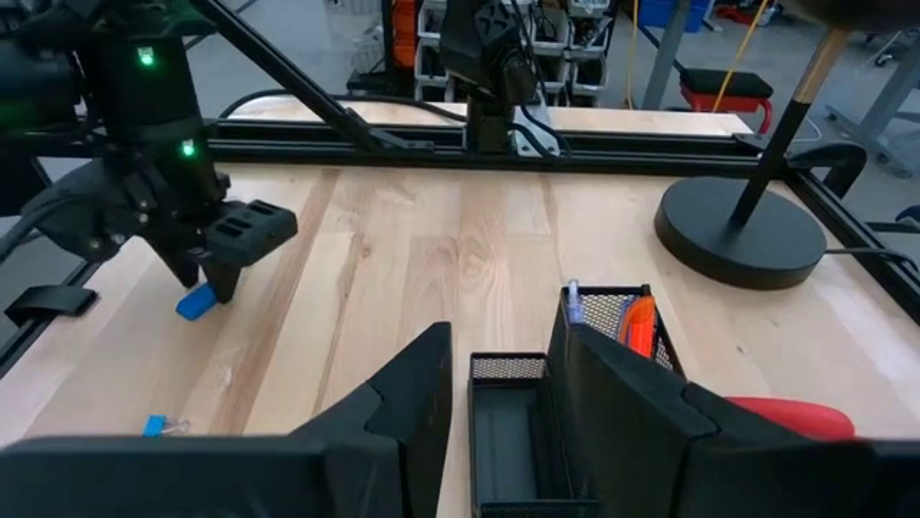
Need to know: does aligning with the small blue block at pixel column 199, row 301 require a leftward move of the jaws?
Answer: yes
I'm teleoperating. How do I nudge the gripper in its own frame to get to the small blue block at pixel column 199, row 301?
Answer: left: 22.8 cm, down: 11.0 cm and forward: 24.8 cm
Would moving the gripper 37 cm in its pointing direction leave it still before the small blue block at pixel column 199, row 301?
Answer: no
